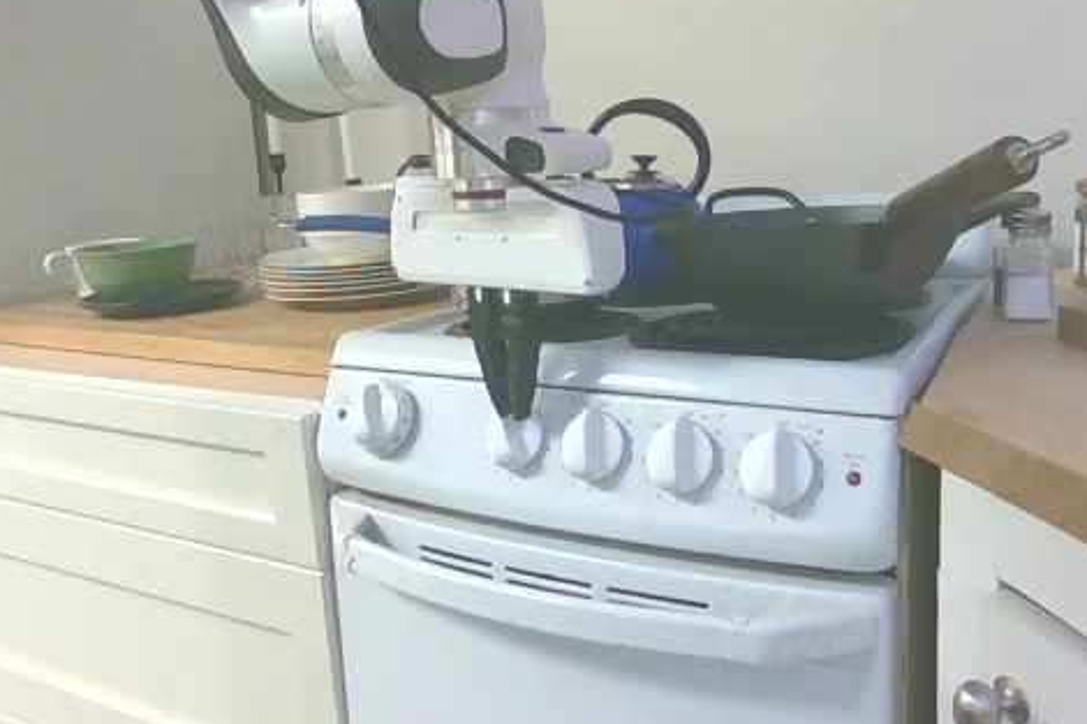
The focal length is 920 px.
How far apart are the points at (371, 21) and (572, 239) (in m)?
0.182
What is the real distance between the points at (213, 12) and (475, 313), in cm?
26.3
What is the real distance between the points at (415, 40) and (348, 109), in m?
0.086
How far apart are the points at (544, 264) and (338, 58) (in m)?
0.184
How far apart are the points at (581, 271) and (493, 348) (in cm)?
11.1
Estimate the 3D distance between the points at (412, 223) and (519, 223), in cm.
10.6
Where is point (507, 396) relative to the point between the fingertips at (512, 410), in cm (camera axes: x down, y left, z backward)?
-1.2, 0.2, 1.5
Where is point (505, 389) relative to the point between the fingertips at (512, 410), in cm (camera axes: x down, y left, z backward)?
-1.7, 0.3, 1.5
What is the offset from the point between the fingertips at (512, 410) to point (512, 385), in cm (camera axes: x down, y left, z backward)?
-2.1, -0.2, 1.9
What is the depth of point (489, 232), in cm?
64.3
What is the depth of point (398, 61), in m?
0.525
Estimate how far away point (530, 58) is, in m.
0.621
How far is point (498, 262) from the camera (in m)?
0.641
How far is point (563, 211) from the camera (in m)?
0.597
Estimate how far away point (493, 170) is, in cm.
60.6
